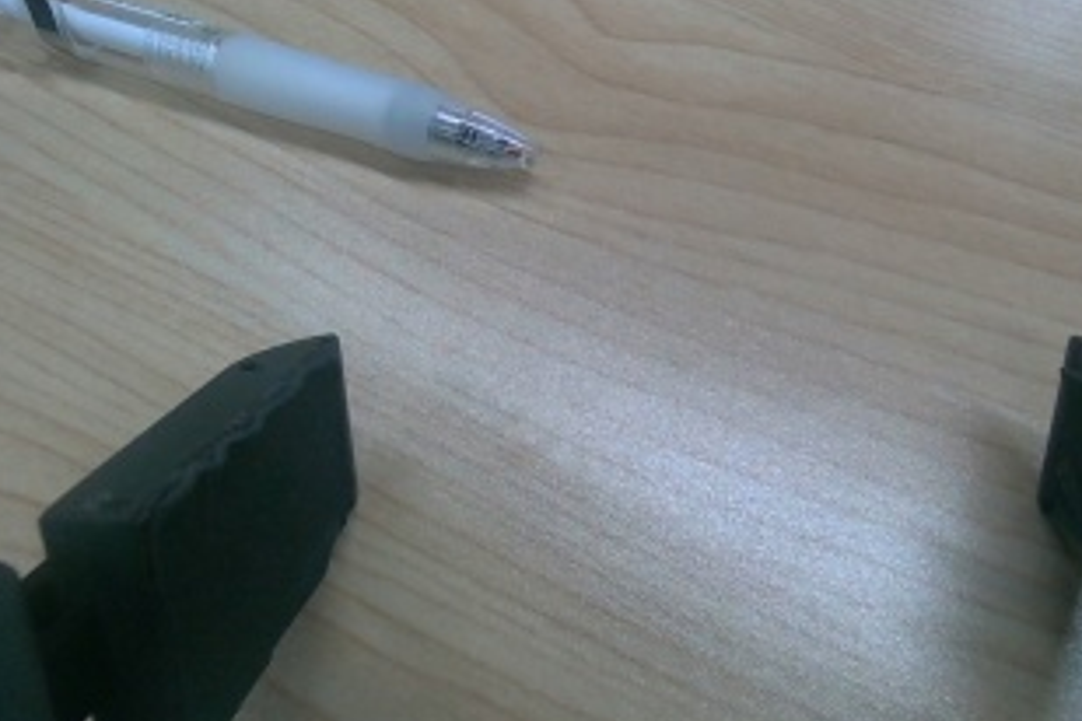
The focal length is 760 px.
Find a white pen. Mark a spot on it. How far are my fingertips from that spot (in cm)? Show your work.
Where the fingertips would meet: at (689, 368), depth ≈ 11.2 cm
White pen: at (260, 75), depth ≈ 12.2 cm
Ahead = object depth − fingertip depth = 12.2 − 11.2 = 1.0 cm
Right of the fingertips ≈ -6.8 cm
Down from the fingertips ≈ -4.7 cm
Total distance = √(ahead² + right² + down²) = √(1.0² + (-6.8)² + (-4.7)²) = 8.3 cm
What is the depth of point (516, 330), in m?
0.111
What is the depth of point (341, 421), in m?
0.083
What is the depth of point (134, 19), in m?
0.127
